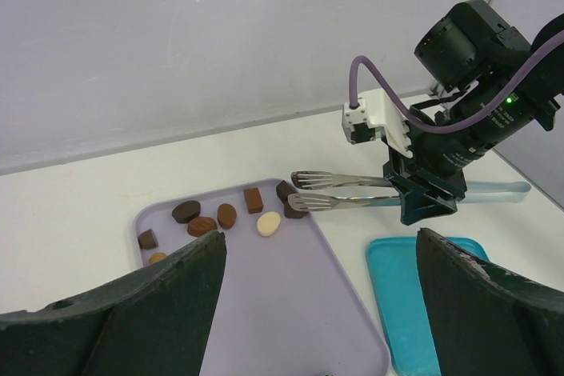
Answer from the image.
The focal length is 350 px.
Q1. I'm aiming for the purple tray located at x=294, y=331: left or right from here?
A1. left

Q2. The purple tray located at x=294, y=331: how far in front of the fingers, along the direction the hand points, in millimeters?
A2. 44

